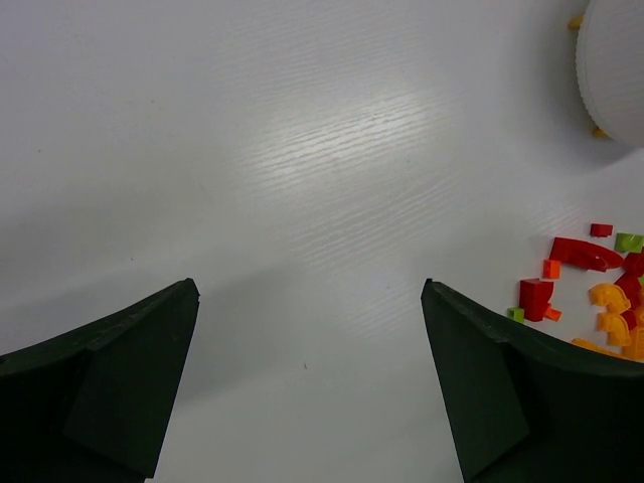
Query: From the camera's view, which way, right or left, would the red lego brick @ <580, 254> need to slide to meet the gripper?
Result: left
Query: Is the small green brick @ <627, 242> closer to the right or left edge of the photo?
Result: right
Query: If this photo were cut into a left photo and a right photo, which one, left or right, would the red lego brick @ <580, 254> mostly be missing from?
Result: left
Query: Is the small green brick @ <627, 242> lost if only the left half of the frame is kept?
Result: yes
